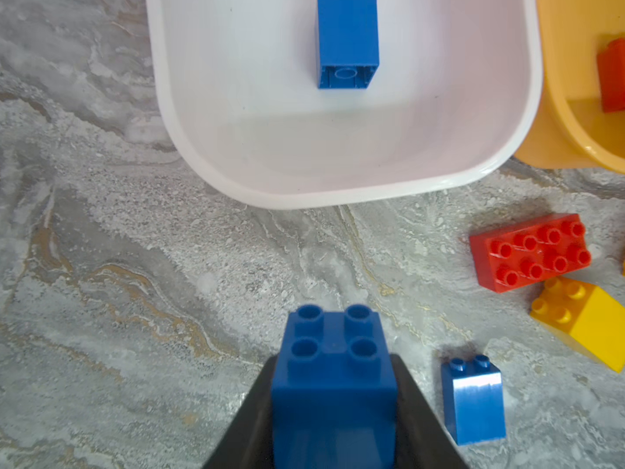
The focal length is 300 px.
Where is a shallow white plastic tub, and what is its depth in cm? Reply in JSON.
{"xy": [305, 201], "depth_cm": 11.9}
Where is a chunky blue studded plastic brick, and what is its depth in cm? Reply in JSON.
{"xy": [331, 339], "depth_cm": 8.5}
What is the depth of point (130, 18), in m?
0.176
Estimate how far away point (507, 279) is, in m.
0.176
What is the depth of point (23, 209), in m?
0.168
